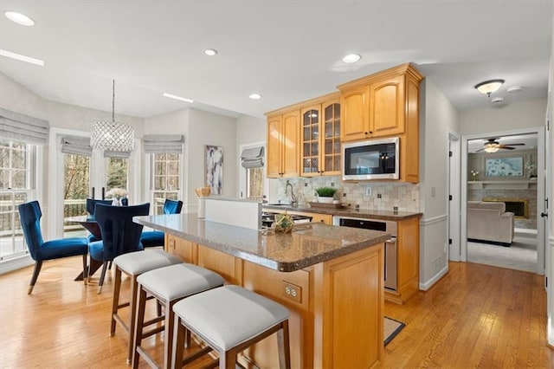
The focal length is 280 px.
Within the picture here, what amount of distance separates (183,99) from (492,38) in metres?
3.84

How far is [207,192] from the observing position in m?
2.41

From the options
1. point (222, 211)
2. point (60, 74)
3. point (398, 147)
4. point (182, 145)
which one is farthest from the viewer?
point (182, 145)

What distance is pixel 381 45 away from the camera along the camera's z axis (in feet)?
7.91

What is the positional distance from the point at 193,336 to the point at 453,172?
14.1ft

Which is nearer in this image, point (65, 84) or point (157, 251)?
point (157, 251)

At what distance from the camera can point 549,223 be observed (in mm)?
2295

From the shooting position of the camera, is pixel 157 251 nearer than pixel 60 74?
Yes

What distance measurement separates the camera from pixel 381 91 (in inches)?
118

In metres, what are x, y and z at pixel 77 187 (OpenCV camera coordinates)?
(-3.51, 0.05, 4.91)

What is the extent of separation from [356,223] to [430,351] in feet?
4.34

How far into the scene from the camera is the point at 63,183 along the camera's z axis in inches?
185

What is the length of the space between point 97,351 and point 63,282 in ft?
6.12

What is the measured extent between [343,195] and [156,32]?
290 centimetres

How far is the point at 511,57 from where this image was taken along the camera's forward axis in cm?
264

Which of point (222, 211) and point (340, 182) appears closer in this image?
point (222, 211)

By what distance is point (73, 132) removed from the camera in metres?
4.77

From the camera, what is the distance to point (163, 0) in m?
1.84

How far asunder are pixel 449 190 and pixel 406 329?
2825mm

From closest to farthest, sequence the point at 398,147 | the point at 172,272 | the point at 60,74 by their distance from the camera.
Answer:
the point at 172,272, the point at 398,147, the point at 60,74

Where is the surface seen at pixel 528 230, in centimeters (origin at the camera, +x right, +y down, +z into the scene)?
(678, 125, 754)

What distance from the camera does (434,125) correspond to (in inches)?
134

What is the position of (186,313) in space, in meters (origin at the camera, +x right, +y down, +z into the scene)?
(-0.41, 0.58, 1.26)
